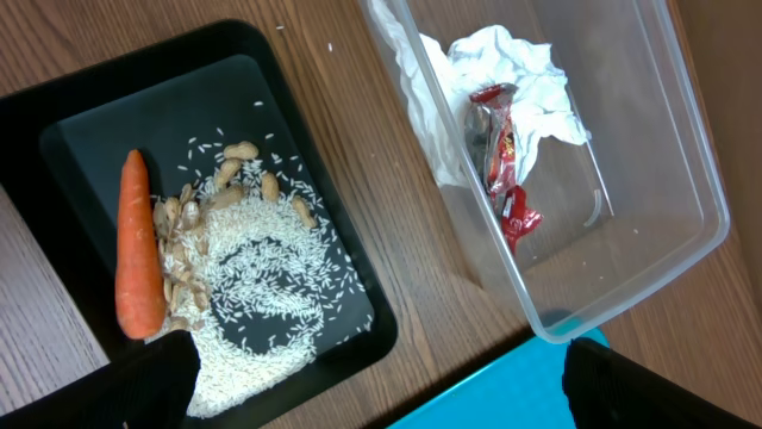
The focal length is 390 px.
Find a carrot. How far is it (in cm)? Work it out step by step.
Position in the image: (141, 305)
Edge pixels: (140, 156), (140, 339)
Size in the image = 339 − 156 = 183 px
Actual size ≈ 13.1 cm
Depth = focal length × actual size / size in the image = 390 × 13.1 / 183 = 27.9 cm
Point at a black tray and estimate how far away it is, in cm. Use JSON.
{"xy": [60, 117], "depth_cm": 27.3}
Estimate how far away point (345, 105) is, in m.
0.326
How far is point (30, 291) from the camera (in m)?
0.278
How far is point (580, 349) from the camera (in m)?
0.089
